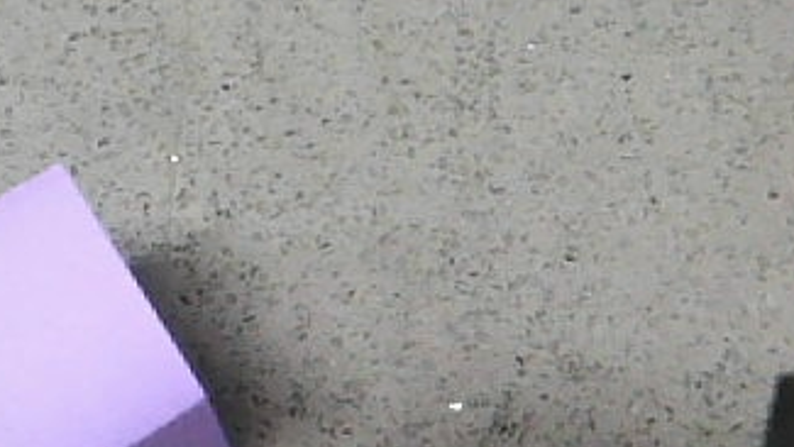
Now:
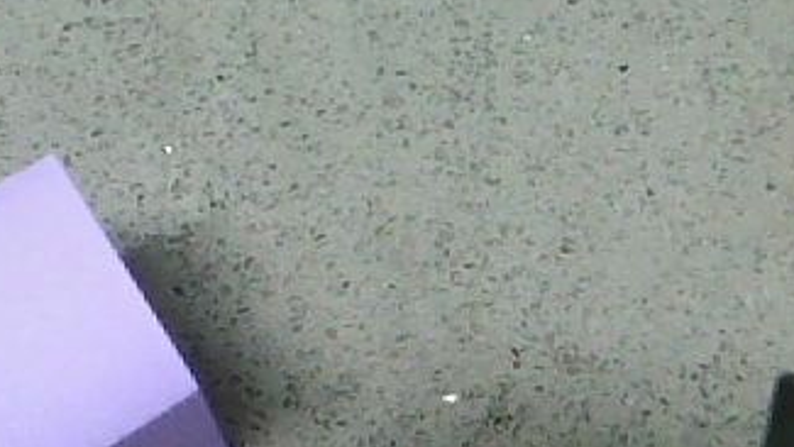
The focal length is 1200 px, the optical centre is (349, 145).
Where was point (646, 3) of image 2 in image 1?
[649, 12]
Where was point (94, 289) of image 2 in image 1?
[101, 298]
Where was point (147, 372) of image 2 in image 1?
[155, 381]
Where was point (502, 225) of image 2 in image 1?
[505, 234]
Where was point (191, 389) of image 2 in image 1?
[198, 398]
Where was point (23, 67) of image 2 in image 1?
[29, 77]
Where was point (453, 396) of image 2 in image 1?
[458, 405]
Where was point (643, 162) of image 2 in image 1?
[647, 170]
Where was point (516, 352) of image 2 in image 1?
[521, 361]
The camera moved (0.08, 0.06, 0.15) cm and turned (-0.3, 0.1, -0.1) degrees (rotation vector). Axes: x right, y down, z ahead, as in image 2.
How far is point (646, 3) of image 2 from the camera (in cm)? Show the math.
Match in image 1: (649, 12)
Lens distortion: small
Without the rotation = (649, 12) rotated by (0.3, -0.1, 0.1) degrees = (647, 6)
Shift in y = 6 - 3 = 3 px, too small to triangulate
Estimated depth: about 33.1 cm
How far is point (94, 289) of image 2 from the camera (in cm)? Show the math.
Match in image 1: (101, 298)
Lens distortion: small
Without the rotation = (101, 298) rotated by (0.3, -0.1, 0.1) degrees = (99, 291)
Shift in x = 99 - 94 = 5 px, too small to triangulate
Estimated depth: about 23.3 cm
